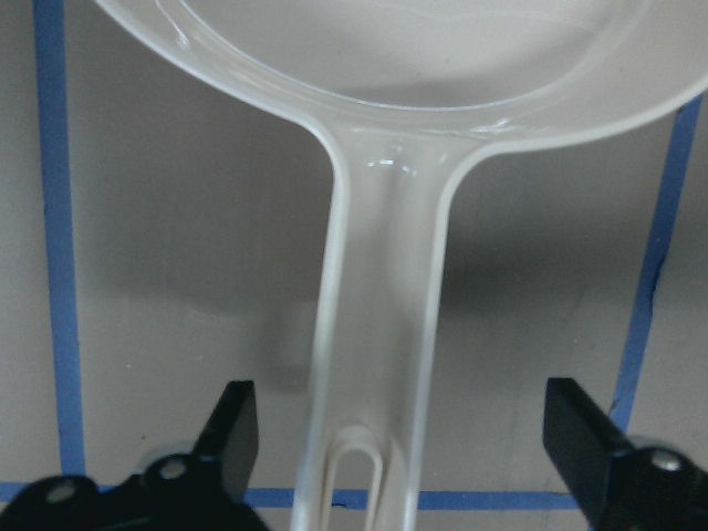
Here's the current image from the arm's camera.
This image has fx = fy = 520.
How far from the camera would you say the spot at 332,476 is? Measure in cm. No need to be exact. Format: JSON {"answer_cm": 14}
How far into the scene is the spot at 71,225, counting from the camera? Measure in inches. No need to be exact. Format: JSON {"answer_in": 8}
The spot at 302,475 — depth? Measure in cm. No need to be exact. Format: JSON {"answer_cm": 14}
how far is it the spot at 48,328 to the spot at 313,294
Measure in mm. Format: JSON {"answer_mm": 105}
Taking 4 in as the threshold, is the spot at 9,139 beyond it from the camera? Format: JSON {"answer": true}
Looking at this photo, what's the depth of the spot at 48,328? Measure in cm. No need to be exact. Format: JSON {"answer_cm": 20}
